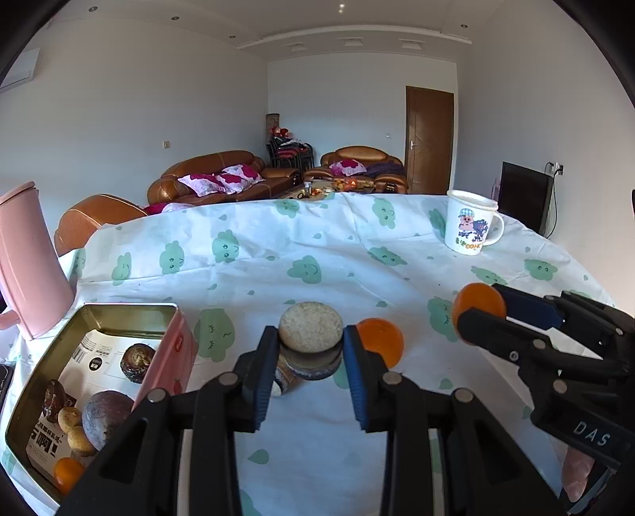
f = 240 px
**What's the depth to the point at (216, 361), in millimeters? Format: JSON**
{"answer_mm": 193}

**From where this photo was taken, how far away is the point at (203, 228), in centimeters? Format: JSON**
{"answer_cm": 36.8}

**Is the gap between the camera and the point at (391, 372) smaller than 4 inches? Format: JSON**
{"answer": true}

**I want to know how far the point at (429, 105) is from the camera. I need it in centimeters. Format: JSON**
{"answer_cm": 315.4}

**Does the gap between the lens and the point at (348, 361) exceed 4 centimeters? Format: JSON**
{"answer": true}

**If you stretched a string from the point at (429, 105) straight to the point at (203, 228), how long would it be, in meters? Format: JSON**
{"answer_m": 4.590}

